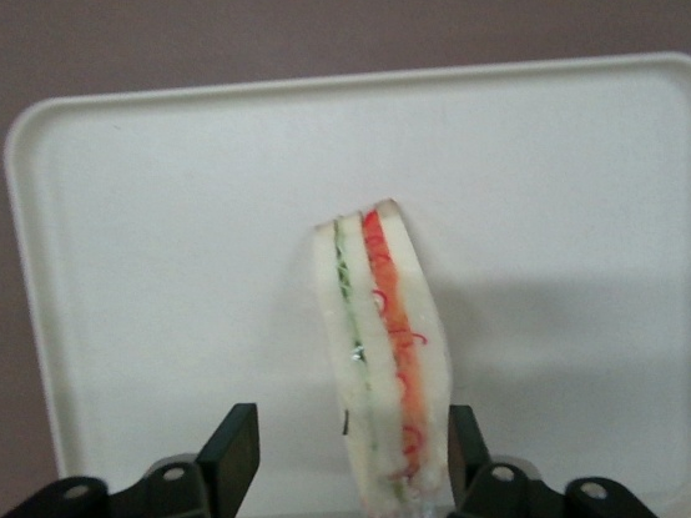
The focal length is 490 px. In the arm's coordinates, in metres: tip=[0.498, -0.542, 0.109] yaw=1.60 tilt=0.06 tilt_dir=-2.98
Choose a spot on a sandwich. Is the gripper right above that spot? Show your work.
Sandwich: pixel (382, 362)
Going straight down, the gripper lands at: (362, 384)
Error right in the picture ≈ 0.008 m
Error up in the picture ≈ 0.008 m
Picture right, in the arm's axes = (cos(yaw), sin(yaw)) = (cos(1.60), sin(1.60)) = (-0.029, 1.000)
Picture up, in the arm's axes = (-sin(yaw), cos(yaw)) = (-1.000, -0.029)
Move = error right × picture right + error up × picture up = 0.008 × (-0.029, 1.000) + 0.008 × (-1.000, -0.029) = (-0.008, 0.008) m
Goal = tip + move = (0.498, -0.542) + (-0.008, 0.008) = (0.490, -0.534) m
Distance to move = √((-0.008)² + 0.008²) = 0.011 m
Lined up (within 0.02 m)? 0.011 < 0.02, so yes
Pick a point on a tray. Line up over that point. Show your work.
Tray: pixel (176, 212)
Going straight down, the gripper lands at: (362, 384)
Error right in the picture ≈ -0.106 m
Error up in the picture ≈ 0.073 m
Picture right, in the arm's axes = (cos(yaw), sin(yaw)) = (cos(1.60), sin(1.60)) = (-0.029, 1.000)
Picture up, in the arm's axes = (-sin(yaw), cos(yaw)) = (-1.000, -0.029)
Move = error right × picture right + error up × picture up = -0.106 × (-0.029, 1.000) + 0.073 × (-1.000, -0.029) = (-0.070, -0.108) m
Goal = tip + move = (0.498, -0.542) + (-0.070, -0.108) = (0.428, -0.650) m
Distance to move = √((-0.070)² + (-0.108)²) = 0.129 m
Lined up before the move (within 0.02 m)? 0.129 ≥ 0.02, so no
